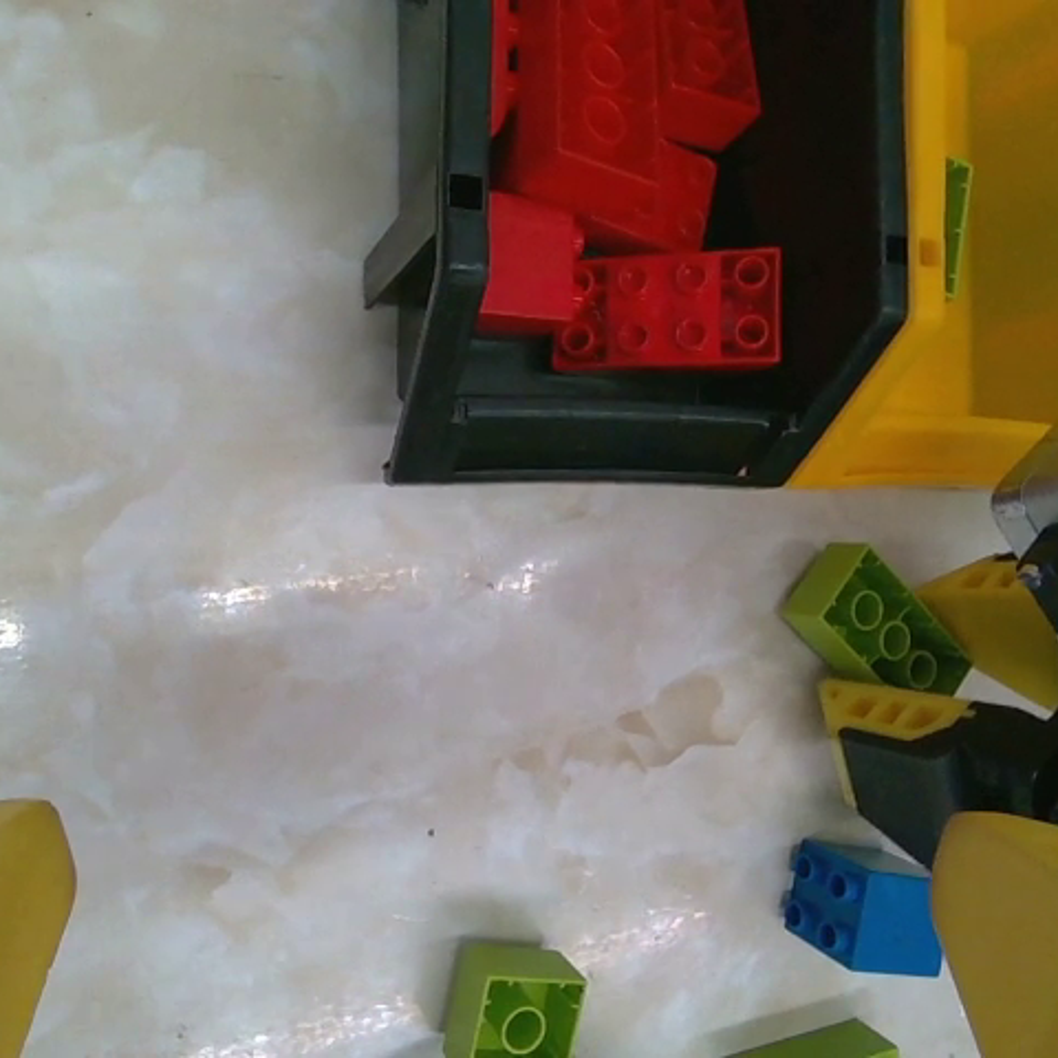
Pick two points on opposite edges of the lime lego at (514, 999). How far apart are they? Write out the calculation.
Actual size: about 3.8 cm
Opposite edges: (448, 999), (583, 999)
Apparent size = 583 - 448 = 135 px
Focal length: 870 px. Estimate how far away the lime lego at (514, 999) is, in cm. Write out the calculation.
Depth = focal length * actual size / apparent size = 870 * 3.8 / 135 = 24.5 cm
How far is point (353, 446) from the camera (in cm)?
24.4
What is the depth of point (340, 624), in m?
0.243
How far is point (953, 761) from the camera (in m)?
0.230
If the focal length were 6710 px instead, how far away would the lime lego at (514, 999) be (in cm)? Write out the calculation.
Depth = focal length * actual size / apparent size = 6710 * 3.8 / 135 = 188.9 cm
